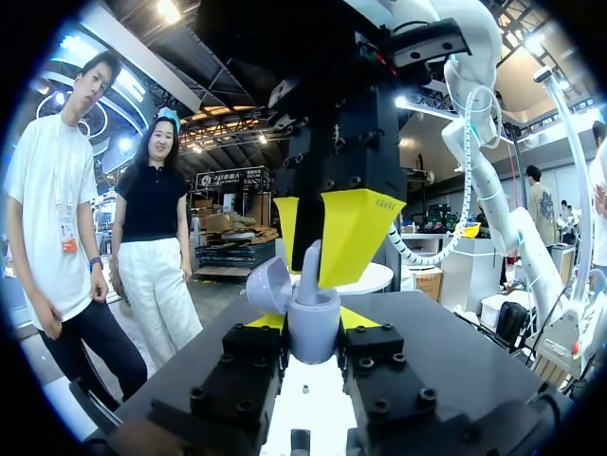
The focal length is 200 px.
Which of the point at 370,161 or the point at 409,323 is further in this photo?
the point at 409,323

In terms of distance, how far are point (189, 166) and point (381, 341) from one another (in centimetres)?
770.0

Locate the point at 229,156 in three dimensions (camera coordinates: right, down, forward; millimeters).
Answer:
(-2801, -2581, 6030)

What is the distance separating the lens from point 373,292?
89.0 cm

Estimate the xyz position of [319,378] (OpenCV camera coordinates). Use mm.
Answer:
(11, 234, 258)

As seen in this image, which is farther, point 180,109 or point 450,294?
point 180,109

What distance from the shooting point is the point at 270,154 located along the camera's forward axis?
6.107 m

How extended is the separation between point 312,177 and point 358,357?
3.07 inches

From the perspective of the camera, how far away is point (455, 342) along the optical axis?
0.304 m

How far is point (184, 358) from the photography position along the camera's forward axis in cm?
26.4

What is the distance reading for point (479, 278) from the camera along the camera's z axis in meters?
1.416

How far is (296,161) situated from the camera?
0.090 m

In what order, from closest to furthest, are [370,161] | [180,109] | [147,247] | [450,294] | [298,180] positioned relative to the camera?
[370,161] < [298,180] < [147,247] < [450,294] < [180,109]

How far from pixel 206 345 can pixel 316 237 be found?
0.406 m

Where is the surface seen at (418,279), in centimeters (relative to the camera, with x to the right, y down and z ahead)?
(118.2, 52.7, 196.0)

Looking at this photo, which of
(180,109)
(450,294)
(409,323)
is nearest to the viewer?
(409,323)

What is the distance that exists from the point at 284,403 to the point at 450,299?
2.251 m

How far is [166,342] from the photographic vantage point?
0.628 metres

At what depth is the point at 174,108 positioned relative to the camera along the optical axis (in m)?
2.632

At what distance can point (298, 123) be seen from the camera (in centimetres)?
10.0

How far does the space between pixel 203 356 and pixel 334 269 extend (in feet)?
1.253

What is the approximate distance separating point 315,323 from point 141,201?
0.861 meters

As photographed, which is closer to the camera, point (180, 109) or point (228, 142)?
point (180, 109)
